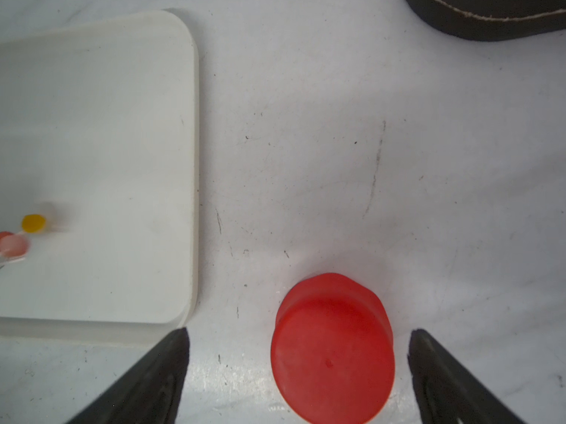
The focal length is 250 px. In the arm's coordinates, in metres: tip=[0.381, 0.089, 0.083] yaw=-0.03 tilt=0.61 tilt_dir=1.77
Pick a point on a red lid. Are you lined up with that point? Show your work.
Red lid: at (331, 348)
Going straight down, the gripper lands at: (310, 314)
Error right in the picture ≈ 0.010 m
Error up in the picture ≈ -0.016 m
Picture right, in the arm's axes = (cos(yaw), sin(yaw)) = (cos(-0.03), sin(-0.03)) = (1.000, -0.030)
Picture up, in the arm's axes = (-sin(yaw), cos(yaw)) = (0.030, 1.000)
Move = error right × picture right + error up × picture up = 0.010 × (1.000, -0.030) + (-0.016) × (0.030, 1.000) = (0.010, -0.016) m
Goal = tip + move = (0.381, 0.089) + (0.010, -0.016) = (0.391, 0.073) m
Length of the move = √(0.010² + (-0.016)²) = 0.019 m
Lined up (within 0.02 m)? 0.019 < 0.02, so yes
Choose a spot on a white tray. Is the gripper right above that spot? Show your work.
White tray: at (105, 93)
Going straight down, the gripper lands at: (310, 314)
Error right in the picture ≈ -0.164 m
Error up in the picture ≈ 0.139 m
Picture right, in the arm's axes = (cos(yaw), sin(yaw)) = (cos(-0.03), sin(-0.03)) = (1.000, -0.030)
Picture up, in the arm's axes = (-sin(yaw), cos(yaw)) = (0.030, 1.000)
Move = error right × picture right + error up × picture up = -0.164 × (1.000, -0.030) + 0.139 × (0.030, 1.000) = (-0.160, 0.144) m
Goal = tip + move = (0.381, 0.089) + (-0.160, 0.144) = (0.221, 0.233) m
Length of the move = √((-0.160)² + 0.144²) = 0.215 m
Lined up (within 0.02 m)? 0.215 ≥ 0.02, so no
